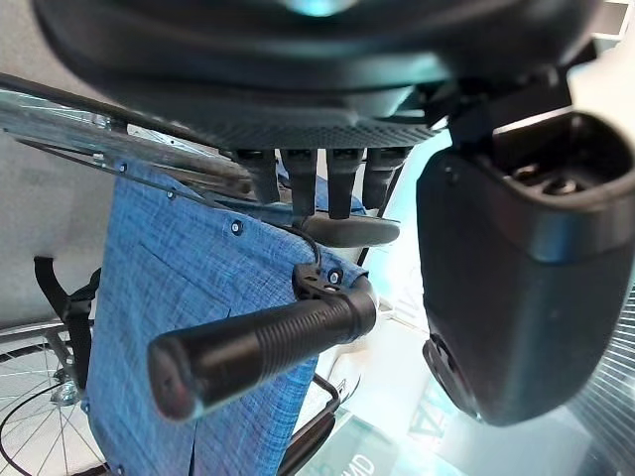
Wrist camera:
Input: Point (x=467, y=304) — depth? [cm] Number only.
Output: 6.8
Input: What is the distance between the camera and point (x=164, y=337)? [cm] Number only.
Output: 8.9
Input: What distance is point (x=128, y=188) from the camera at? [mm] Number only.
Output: 418
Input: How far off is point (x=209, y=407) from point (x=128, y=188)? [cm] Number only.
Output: 43.7
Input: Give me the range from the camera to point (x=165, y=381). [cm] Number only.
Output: 8.1
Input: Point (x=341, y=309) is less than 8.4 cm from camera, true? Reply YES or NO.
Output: NO
